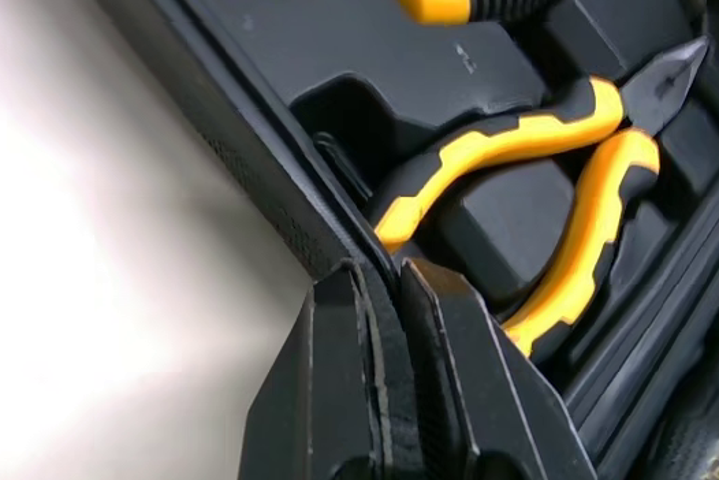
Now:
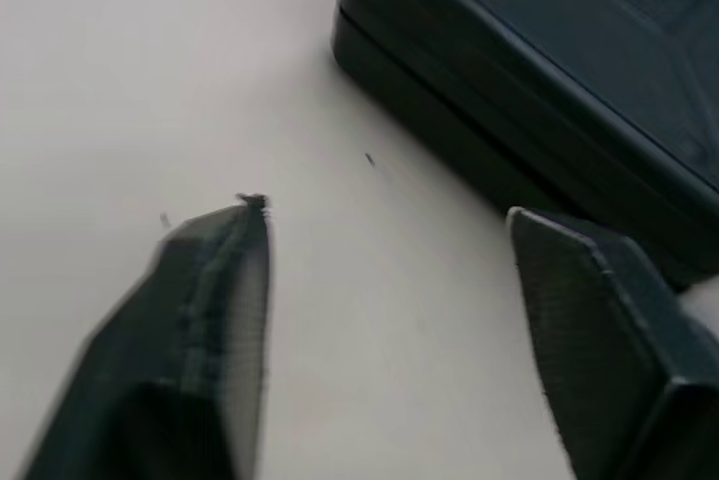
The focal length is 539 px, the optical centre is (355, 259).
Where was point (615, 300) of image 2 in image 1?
on the gripper
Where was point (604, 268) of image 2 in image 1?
on the gripper
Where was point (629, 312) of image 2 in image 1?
on the gripper
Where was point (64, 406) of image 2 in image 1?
on the gripper
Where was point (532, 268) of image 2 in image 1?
on the gripper
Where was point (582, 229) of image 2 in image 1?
on the gripper
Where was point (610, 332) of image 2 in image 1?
on the gripper
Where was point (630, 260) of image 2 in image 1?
on the gripper
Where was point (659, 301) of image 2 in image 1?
on the gripper
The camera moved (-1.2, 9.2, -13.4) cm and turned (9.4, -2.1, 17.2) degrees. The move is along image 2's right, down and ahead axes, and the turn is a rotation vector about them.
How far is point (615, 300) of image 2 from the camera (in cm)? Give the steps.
Match in image 1: it moves with the camera, so can't triangulate
Depth by eye ≈ 6.3 cm
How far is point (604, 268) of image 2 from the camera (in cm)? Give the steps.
Match in image 1: it moves with the camera, so can't triangulate
Depth by eye ≈ 6.7 cm
